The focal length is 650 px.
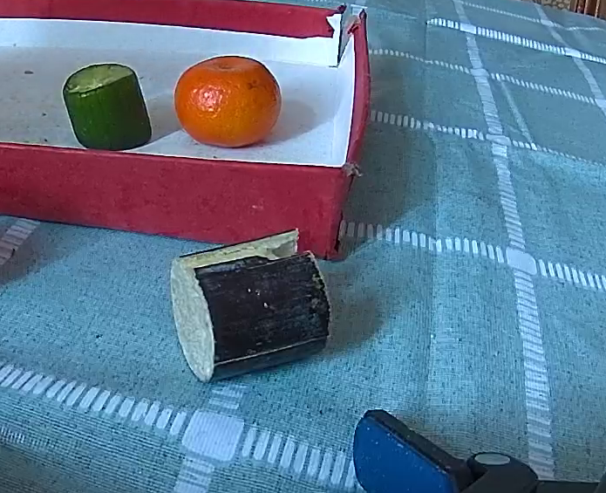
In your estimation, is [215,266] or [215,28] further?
[215,28]

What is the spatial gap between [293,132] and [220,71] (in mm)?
47

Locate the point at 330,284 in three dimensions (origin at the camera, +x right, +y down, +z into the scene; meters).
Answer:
(0.009, 0.012, 0.210)

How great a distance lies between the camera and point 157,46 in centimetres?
35.5

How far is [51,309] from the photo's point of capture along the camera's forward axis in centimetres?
18.4

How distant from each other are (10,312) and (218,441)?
78 mm

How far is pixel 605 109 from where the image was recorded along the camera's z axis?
0.39 metres

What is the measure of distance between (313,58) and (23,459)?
11.00 inches

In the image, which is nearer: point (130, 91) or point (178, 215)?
point (178, 215)

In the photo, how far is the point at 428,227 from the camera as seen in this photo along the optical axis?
24.4 centimetres

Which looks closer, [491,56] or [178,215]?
[178,215]

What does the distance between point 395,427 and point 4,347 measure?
11.1 centimetres

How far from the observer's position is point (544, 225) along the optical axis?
0.845ft

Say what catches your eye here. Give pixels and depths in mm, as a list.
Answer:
- red box [64,201]: 210 mm
- teal cloth [543,227]: 256 mm

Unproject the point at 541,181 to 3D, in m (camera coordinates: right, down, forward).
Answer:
(0.112, -0.030, 0.288)

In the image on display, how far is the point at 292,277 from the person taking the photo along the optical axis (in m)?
0.16

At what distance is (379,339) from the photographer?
19.2 centimetres

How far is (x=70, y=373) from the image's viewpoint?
6.46 inches
